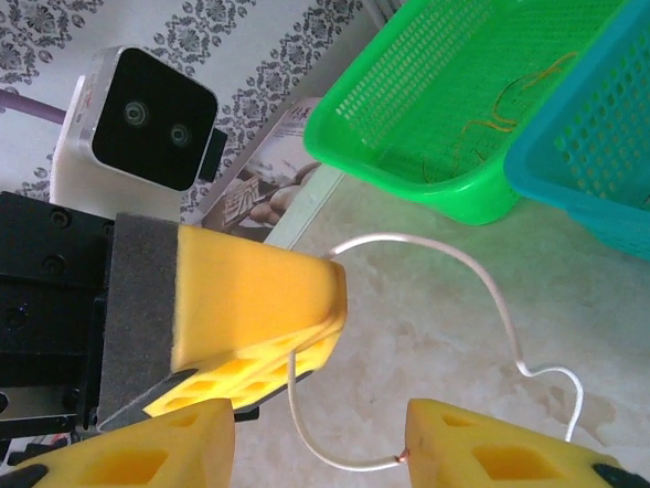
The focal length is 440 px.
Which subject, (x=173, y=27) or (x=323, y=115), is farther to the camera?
(x=173, y=27)

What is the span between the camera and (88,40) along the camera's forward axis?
54.7 cm

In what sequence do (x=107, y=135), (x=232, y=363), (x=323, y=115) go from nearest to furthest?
(x=232, y=363) → (x=107, y=135) → (x=323, y=115)

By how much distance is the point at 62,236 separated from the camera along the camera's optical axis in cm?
12.7

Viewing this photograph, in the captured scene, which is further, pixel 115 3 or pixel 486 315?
pixel 115 3

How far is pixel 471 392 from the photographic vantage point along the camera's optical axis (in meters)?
0.324

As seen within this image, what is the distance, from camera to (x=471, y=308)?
36.3 centimetres

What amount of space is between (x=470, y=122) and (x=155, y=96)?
15.79 inches

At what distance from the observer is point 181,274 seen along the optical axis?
9.7cm

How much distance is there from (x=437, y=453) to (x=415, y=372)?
0.991 ft

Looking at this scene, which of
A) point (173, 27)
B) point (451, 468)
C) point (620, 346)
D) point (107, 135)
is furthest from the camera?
point (173, 27)

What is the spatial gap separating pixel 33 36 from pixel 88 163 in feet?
1.641

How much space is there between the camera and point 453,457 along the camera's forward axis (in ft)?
0.217

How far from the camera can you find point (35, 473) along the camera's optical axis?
0.060 meters

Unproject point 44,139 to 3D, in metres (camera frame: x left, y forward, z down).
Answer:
(0.360, 0.550, -0.134)

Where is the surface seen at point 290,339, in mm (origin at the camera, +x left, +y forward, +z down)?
(8, 99, 22)

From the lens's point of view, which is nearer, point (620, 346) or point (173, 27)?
point (620, 346)

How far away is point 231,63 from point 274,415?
1.681 feet

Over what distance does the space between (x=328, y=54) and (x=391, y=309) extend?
1.709ft

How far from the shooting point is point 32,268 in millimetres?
119

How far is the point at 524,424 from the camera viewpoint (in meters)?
0.292

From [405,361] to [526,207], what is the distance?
0.569ft

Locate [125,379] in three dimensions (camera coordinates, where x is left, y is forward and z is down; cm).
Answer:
(4.8, 10.2, 3.2)
